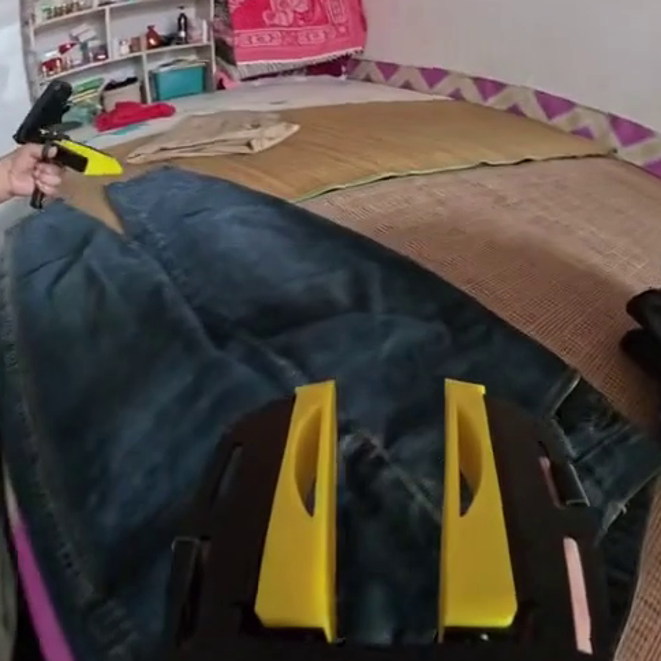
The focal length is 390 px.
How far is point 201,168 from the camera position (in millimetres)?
898

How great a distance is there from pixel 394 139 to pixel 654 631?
1222 millimetres

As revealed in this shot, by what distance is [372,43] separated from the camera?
2358 millimetres

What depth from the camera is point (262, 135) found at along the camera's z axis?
103.8 centimetres

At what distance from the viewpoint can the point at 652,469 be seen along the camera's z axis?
224 millimetres

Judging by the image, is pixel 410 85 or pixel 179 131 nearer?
pixel 179 131

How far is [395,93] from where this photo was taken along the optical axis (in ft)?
6.426

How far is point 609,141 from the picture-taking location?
1.367 m

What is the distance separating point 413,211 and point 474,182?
266 mm

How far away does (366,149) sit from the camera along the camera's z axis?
0.996 meters

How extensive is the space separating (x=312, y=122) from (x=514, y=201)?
33.10 inches

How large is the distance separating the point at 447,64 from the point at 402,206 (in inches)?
75.59

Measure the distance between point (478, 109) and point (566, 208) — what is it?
1.243m

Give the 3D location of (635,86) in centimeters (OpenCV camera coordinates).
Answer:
(123.3, -113.1, 117.8)

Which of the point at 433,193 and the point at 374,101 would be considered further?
the point at 374,101

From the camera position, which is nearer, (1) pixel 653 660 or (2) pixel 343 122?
(1) pixel 653 660

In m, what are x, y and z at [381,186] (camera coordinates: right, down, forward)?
(0.098, -0.300, 0.785)

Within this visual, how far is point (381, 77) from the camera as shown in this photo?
94.41 inches

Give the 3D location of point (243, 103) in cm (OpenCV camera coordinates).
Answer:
(-45.3, -111.4, 176.5)

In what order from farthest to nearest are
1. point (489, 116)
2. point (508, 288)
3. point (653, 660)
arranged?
point (489, 116) → point (508, 288) → point (653, 660)

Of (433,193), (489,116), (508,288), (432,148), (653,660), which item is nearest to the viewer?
(653,660)

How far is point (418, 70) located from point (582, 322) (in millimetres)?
2371

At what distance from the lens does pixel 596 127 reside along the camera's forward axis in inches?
55.13
